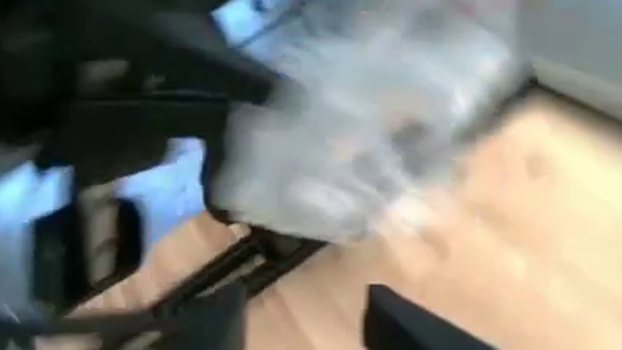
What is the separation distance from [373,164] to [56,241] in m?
0.12

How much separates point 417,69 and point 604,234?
45.5 centimetres

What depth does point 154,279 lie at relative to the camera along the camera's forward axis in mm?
649

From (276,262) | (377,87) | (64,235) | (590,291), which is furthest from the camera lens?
(276,262)

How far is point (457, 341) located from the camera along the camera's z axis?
0.08 metres

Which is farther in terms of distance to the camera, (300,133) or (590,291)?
(590,291)

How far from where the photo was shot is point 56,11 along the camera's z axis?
0.16 m

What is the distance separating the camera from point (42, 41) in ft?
0.52

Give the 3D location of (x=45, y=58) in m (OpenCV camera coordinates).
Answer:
(-0.086, -0.038, 0.159)

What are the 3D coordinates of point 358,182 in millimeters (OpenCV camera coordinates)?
(14, 3, 157)

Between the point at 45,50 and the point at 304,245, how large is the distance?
18.72 inches

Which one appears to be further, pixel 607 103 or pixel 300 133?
pixel 607 103

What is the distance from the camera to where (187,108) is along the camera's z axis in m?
0.16

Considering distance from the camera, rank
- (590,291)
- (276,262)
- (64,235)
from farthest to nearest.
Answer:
(276,262) > (590,291) > (64,235)

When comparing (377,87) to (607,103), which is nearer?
(377,87)

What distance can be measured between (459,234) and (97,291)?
451mm

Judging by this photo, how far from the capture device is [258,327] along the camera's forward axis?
1.829 ft

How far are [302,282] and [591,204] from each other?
316 mm

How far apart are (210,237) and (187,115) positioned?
528 mm

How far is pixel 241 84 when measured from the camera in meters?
0.16

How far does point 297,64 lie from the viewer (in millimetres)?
152

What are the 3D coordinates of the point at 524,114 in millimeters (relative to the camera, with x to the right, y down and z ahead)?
(266, -74, 670)

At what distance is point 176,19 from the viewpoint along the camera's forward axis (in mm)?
159
